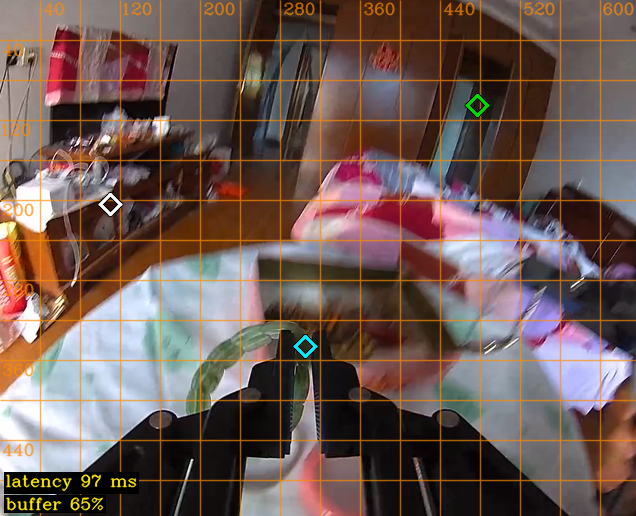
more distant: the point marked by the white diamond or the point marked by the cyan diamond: point marked by the white diamond
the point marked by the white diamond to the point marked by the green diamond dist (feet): 12.8
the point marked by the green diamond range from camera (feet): 9.5
